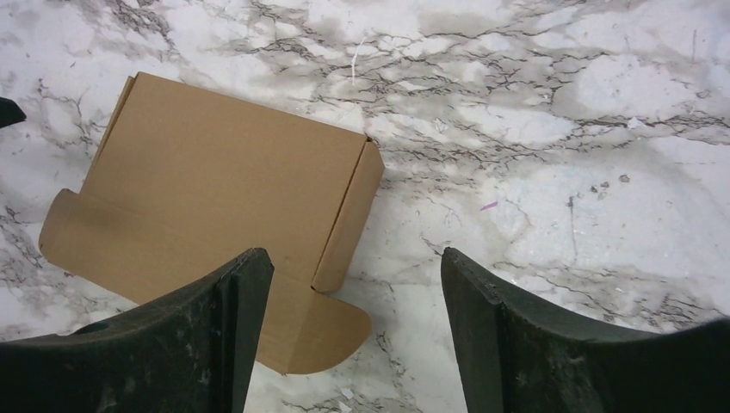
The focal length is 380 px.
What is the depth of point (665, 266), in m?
0.221
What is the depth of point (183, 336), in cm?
8.1
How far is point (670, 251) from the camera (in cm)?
22.2
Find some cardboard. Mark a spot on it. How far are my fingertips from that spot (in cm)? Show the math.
Where the fingertips would meet: at (354, 256), depth ~ 14.9 cm
Cardboard: at (221, 176), depth ~ 22.8 cm
Ahead = object depth - fingertip depth = 22.8 - 14.9 = 7.9 cm
Right of the fingertips ~ -8.4 cm
Down from the fingertips ~ -3.8 cm
Total distance = sqrt(ahead**2 + right**2 + down**2) = sqrt(7.9**2 + (-8.4)**2 + (-3.8)**2) = 12.1 cm
